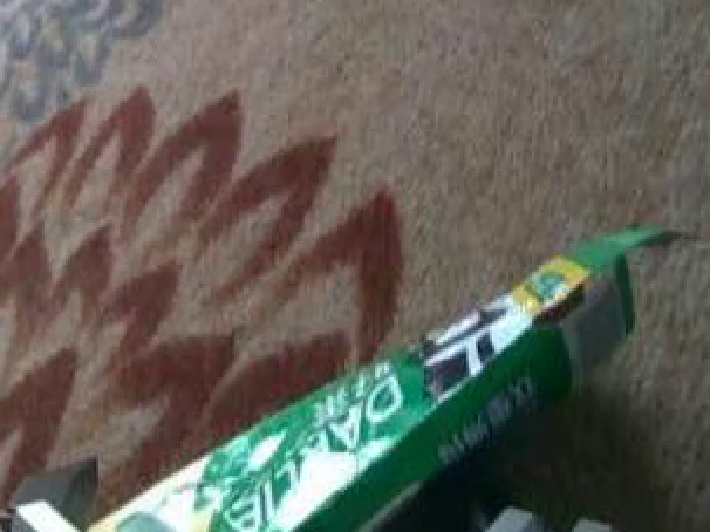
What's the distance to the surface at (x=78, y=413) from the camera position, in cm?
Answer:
30 cm.
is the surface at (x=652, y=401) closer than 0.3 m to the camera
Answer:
Yes.
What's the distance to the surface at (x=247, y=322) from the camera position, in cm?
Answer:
29 cm.
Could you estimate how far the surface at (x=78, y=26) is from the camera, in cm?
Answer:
45 cm.
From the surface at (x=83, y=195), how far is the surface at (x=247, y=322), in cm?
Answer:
13 cm.
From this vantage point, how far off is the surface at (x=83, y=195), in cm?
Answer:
37 cm.
